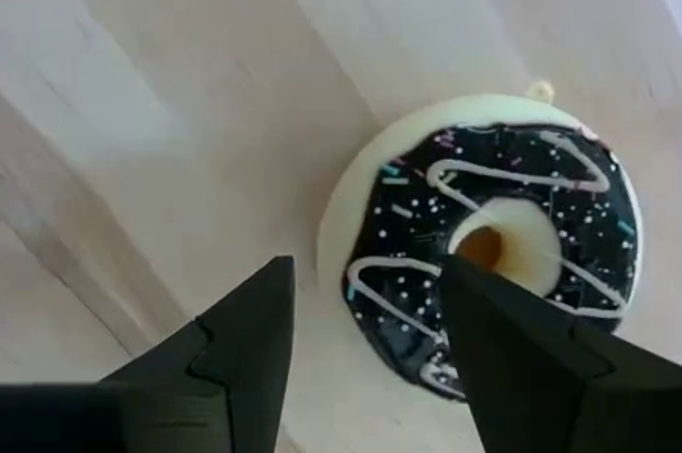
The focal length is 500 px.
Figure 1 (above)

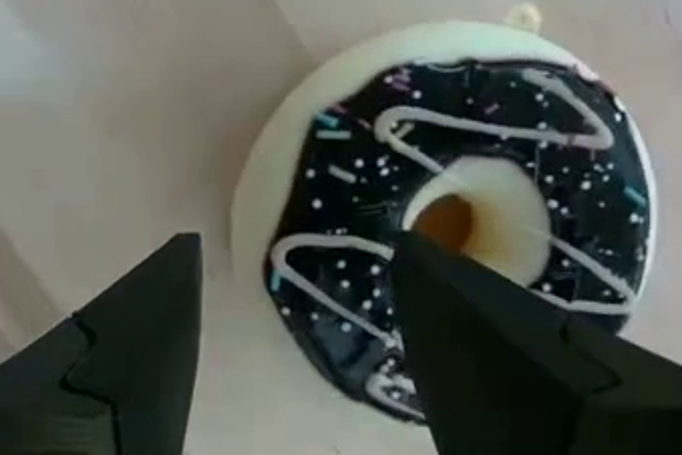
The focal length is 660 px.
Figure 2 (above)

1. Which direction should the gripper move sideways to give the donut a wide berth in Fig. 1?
left
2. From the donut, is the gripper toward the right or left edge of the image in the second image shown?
left
